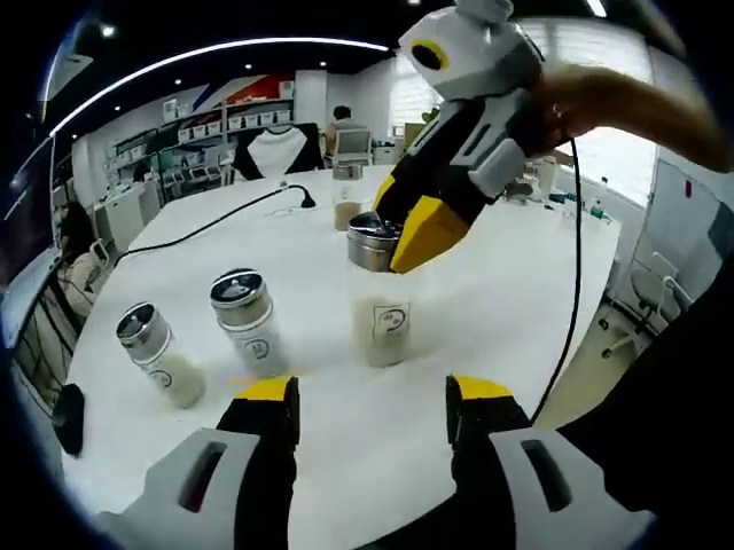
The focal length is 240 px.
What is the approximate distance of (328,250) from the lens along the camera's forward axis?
1.260ft

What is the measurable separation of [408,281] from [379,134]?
4.73m

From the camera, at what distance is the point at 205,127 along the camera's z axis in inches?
124.71

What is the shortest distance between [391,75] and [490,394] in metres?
4.75

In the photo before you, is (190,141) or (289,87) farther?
(289,87)

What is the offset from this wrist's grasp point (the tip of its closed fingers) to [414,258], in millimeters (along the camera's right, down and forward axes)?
(24, -58, 8)

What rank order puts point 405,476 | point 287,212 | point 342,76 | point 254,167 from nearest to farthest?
point 405,476
point 287,212
point 254,167
point 342,76

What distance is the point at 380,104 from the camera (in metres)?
3.75

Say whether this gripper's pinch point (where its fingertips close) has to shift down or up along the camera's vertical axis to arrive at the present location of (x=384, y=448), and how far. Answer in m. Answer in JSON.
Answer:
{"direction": "down", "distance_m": 0.074}

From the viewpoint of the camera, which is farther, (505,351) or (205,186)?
(205,186)

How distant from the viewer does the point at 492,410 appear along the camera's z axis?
7.0 centimetres

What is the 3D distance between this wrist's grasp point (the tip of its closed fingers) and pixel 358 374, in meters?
0.08

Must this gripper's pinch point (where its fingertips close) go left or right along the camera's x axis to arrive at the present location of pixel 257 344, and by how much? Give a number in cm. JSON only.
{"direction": "left", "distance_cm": 8.5}

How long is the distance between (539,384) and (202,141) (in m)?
5.40

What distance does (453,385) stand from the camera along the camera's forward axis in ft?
0.33

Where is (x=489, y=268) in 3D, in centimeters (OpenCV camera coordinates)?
(17.9, -0.6, 35.0)

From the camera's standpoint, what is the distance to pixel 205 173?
3.14 metres

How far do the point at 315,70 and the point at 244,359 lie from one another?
5.64 metres

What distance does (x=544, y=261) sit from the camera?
37.7cm

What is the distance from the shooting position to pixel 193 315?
0.24 m

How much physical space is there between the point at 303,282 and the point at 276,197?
1.561ft

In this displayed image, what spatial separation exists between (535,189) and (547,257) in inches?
25.33

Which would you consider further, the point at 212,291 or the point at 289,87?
the point at 289,87

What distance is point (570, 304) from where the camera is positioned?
27.0cm

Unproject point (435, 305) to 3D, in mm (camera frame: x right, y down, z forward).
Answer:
(70, 38, 275)

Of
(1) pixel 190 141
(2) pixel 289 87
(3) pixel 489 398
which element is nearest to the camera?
(3) pixel 489 398

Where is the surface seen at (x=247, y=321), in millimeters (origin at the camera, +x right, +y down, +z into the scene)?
(-87, 33, 146)
